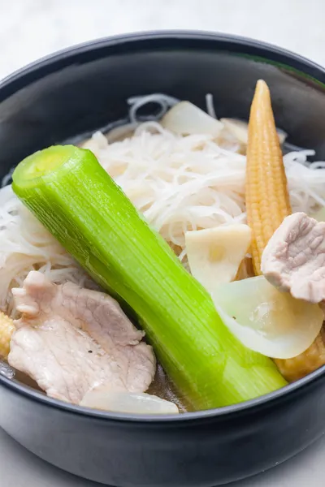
**Question:** In the real world, how long is the green vegetable?
**Answer:** Roughly 0.118 m at its longest.

**Question:** Compared to 0.02 m, is the pork slice located at (x=76, y=341) wider? Reply YES or NO.
**Answer:** YES

**Question:** The baby corn located at (x=263, y=175): how wide?
**Answer:** I'd estimate 0.015 m.

**Question:** Estimate the distance that separates the green vegetable located at (x=141, y=277) and the onion slice located at (x=267, y=317).
**Answer:** Just about 0.048 m.

**Question:** I need the width of the green vegetable.
**Answer:** Something like 0.025 m.

